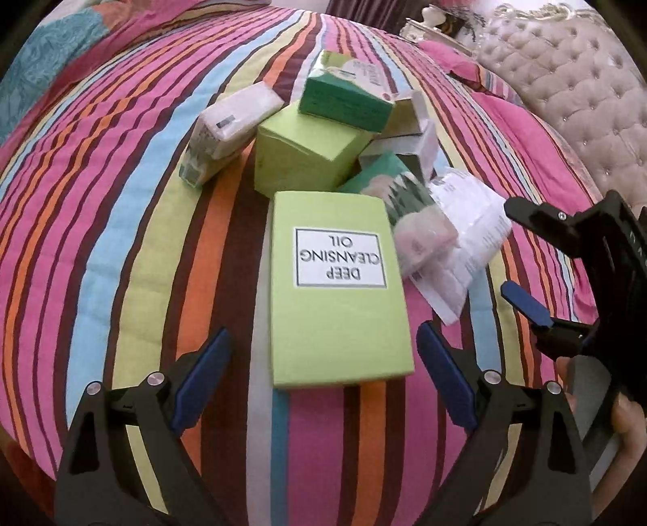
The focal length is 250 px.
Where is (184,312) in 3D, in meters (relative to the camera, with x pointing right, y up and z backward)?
(-0.074, -0.026, -0.115)

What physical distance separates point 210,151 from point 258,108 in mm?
34

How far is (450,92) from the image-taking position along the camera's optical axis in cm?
45.0

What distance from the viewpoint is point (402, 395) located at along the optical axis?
0.12m

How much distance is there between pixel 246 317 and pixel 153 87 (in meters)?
0.30

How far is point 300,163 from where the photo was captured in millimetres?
125

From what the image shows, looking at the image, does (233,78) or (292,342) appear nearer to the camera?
(292,342)

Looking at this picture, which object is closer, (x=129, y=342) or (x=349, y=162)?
(x=129, y=342)

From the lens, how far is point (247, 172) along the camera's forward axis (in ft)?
0.54

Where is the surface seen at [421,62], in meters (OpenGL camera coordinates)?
(0.322, 0.658, -0.565)

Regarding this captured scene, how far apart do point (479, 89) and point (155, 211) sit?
1.00 meters

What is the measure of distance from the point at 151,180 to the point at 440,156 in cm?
28.9

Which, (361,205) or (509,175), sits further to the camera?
(509,175)

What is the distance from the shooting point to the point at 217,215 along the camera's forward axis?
14.5 centimetres

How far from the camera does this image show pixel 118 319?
0.330 ft

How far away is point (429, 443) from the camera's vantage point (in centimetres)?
11.4

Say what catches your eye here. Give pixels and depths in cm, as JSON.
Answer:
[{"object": "crumpled white plastic bag", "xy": [465, 247], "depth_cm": 14.2}, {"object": "flat lime-green cardboard box", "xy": [340, 291], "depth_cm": 9.3}]

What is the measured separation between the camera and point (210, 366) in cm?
8.4
